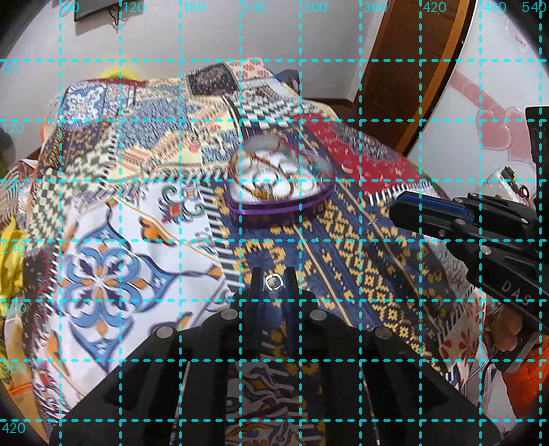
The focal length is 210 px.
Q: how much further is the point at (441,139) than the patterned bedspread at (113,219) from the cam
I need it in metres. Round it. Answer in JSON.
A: {"value_m": 0.64}
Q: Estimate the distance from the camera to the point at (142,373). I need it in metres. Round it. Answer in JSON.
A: {"value_m": 0.04}
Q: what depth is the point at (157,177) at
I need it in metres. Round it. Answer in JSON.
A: {"value_m": 0.18}
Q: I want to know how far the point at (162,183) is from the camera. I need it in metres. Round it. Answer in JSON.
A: {"value_m": 0.18}
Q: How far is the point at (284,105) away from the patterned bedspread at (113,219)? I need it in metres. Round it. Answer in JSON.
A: {"value_m": 0.34}
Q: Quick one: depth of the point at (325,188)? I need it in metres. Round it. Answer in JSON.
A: {"value_m": 0.17}
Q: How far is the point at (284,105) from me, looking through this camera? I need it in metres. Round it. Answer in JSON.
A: {"value_m": 0.35}
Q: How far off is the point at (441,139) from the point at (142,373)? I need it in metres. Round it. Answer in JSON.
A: {"value_m": 1.27}
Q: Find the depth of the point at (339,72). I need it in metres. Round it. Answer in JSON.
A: {"value_m": 1.55}
